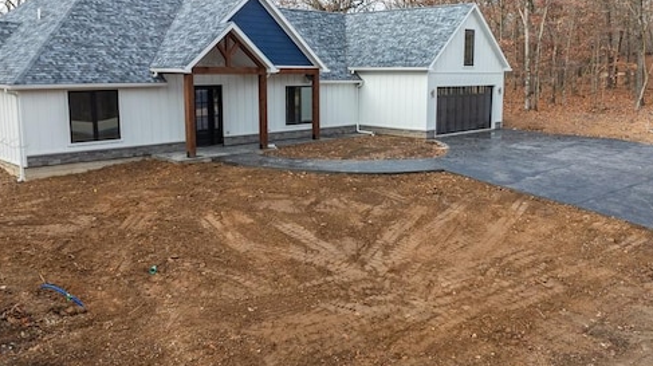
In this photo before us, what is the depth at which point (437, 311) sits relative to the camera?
7.28 m

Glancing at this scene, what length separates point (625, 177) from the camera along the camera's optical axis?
1393 centimetres

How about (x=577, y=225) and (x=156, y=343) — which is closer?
(x=156, y=343)

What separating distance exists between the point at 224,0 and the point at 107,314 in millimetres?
11950

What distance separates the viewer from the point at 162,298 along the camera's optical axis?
7699mm

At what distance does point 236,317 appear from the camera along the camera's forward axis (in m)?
7.11

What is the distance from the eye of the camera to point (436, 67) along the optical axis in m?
20.5

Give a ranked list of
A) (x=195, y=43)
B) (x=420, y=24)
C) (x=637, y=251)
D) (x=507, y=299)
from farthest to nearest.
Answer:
(x=420, y=24) > (x=195, y=43) > (x=637, y=251) > (x=507, y=299)

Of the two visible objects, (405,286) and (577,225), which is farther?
(577,225)

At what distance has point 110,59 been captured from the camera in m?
15.7

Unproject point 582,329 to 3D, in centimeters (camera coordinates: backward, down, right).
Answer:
(-684, 178, 313)

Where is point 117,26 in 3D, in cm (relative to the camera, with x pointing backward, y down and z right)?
(-1678, -461, -613)

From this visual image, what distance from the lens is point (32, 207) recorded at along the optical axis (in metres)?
11.9

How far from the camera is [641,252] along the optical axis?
31.0 feet

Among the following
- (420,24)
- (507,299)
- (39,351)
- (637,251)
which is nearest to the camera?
(39,351)

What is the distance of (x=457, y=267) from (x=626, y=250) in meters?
3.18

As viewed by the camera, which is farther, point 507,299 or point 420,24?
point 420,24

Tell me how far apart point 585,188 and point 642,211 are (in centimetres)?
172

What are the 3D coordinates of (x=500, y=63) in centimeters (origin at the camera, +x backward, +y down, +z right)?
(-2371, -508, 742)

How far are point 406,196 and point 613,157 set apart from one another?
805 cm

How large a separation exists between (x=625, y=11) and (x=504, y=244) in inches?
1225

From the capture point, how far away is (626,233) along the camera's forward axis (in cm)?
1022

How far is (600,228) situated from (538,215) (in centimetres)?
120
